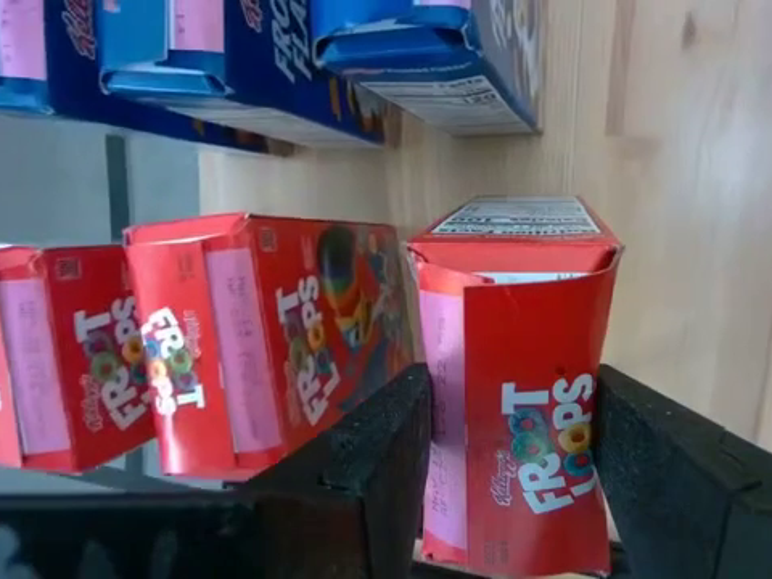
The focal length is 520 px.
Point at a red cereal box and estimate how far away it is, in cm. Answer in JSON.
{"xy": [45, 298], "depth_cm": 15.8}
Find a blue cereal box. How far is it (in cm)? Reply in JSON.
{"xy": [20, 42], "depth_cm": 14.4}
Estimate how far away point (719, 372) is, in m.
0.361
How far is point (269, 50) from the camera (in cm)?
14.7
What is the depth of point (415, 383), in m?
0.094
